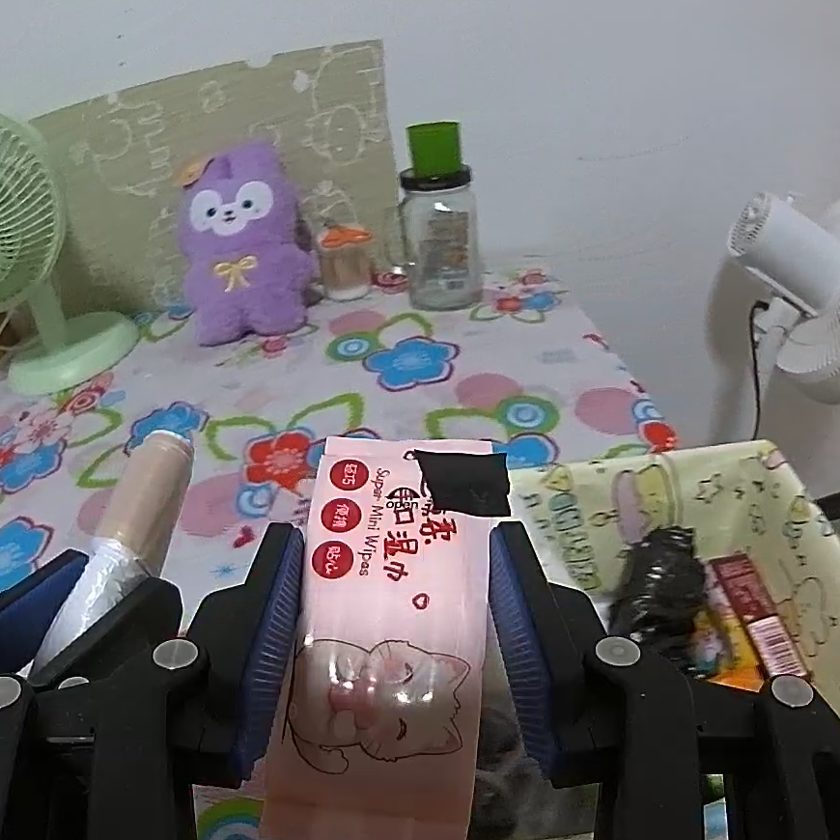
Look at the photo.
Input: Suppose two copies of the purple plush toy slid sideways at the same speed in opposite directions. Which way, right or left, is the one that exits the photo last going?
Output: right
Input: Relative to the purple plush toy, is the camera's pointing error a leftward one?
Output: no
